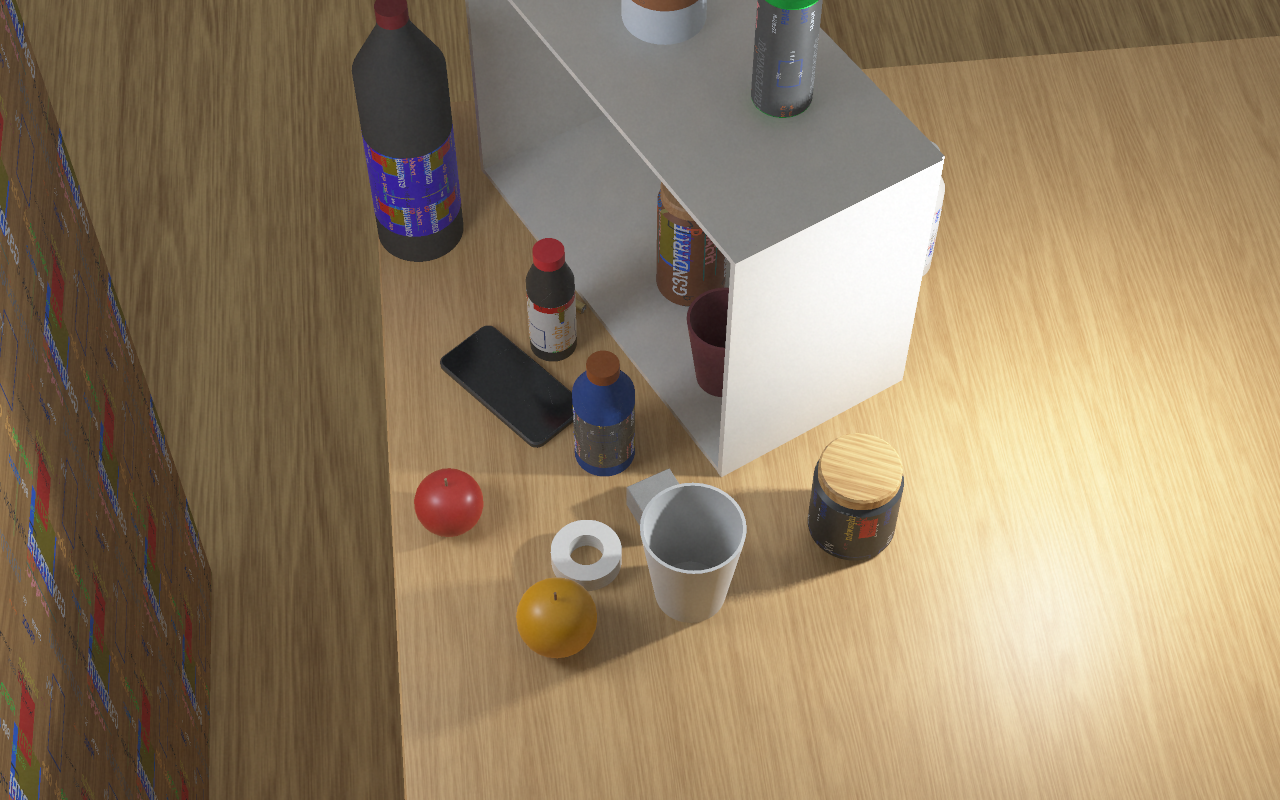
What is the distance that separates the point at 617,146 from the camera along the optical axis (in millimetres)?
2103

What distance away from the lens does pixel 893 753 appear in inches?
67.22

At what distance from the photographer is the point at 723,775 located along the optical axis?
1695 mm

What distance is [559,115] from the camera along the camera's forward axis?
2.09 metres

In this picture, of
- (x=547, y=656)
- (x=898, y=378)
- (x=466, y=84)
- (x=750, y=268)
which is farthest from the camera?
(x=466, y=84)

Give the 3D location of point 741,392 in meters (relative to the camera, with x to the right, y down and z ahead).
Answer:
(0.090, -0.007, 1.773)

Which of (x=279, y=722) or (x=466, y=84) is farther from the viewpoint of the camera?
(x=466, y=84)

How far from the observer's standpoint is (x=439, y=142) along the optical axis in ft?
6.23

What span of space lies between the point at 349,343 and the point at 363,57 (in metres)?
1.34

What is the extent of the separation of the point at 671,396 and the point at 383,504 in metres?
1.14

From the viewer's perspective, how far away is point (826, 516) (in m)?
1.77

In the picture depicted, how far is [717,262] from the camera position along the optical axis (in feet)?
6.33

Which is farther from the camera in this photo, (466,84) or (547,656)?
(466,84)

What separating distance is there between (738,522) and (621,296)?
0.35 m

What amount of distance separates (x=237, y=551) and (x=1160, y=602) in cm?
154.7

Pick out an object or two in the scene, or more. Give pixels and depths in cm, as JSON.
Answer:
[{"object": "bottle", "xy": [604, 416], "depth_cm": 179.0}]

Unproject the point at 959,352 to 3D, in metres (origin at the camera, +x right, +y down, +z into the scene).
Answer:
(0.314, -0.047, 1.955)

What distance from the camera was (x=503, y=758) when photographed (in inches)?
67.08
